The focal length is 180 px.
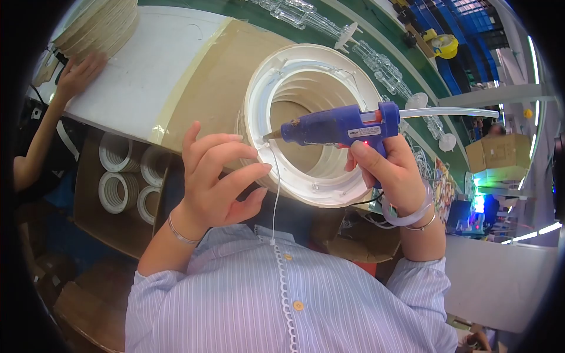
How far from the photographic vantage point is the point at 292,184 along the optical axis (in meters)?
0.218

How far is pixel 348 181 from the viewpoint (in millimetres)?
243

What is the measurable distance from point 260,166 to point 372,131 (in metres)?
0.103

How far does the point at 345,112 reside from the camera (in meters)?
0.137

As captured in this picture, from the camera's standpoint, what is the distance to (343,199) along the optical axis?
9.01 inches

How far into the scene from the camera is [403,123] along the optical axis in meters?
0.436

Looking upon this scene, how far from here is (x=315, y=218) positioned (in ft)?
1.900

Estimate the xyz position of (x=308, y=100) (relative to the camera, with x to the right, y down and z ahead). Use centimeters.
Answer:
(5.0, -14.7, 32.9)

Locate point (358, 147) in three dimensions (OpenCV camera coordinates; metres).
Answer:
(0.065, -0.025, 0.146)

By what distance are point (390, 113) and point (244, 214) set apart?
162 millimetres

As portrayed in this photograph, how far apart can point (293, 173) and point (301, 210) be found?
384mm

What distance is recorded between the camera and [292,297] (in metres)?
0.175

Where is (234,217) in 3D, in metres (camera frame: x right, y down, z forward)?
(-0.050, 0.041, 0.179)

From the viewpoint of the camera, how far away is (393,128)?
129 millimetres

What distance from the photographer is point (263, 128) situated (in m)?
0.201

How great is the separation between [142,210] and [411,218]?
1.114 meters
